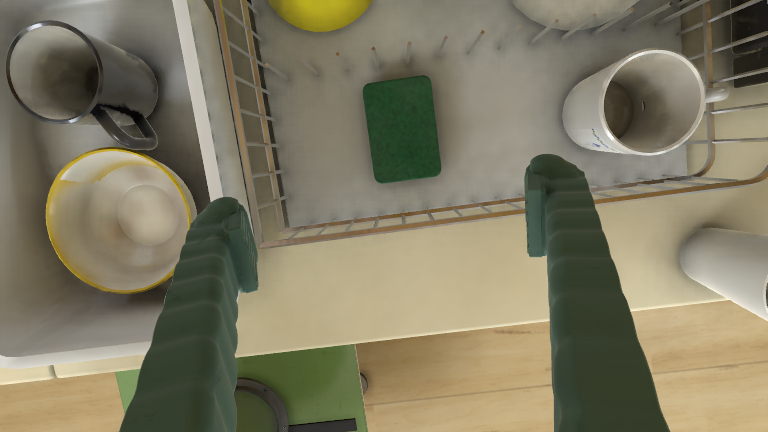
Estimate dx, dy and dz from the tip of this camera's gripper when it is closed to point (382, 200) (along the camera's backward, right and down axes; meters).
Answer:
(-0.224, -0.003, -0.014)

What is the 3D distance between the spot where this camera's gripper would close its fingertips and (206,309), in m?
0.118

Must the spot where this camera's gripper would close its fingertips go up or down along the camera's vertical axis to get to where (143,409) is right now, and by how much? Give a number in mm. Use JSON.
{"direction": "down", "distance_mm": 44}

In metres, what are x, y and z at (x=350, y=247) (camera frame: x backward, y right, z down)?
(-0.474, -0.036, 0.034)

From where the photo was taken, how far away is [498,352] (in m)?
1.453

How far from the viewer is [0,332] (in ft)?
1.288

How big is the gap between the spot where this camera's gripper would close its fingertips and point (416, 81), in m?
0.216

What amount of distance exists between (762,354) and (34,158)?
192.1 cm

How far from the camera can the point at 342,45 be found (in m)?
0.438

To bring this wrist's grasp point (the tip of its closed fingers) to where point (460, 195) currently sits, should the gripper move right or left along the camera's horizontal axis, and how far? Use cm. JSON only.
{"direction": "right", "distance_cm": 7.7}

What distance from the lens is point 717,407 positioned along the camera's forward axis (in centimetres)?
145.5

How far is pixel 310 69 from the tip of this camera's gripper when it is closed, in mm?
225

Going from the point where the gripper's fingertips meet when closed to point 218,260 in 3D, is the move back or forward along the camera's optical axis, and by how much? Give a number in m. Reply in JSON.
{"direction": "back", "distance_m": 0.064}

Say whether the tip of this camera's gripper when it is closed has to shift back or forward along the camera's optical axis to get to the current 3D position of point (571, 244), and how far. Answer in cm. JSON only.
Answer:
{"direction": "back", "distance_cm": 9.5}

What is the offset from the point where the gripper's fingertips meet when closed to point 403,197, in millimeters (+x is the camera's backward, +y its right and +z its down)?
(-223, 19, -17)

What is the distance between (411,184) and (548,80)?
0.554 ft

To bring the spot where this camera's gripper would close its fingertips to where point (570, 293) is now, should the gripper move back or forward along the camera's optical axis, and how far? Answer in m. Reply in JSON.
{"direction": "back", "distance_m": 0.119}

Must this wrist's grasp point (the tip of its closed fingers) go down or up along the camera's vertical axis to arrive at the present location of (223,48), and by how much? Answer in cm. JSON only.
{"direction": "up", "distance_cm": 12.4}

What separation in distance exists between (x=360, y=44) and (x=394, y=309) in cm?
27.7

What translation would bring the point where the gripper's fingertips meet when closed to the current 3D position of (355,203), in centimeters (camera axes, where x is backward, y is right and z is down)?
(-22.5, -3.1, -1.1)
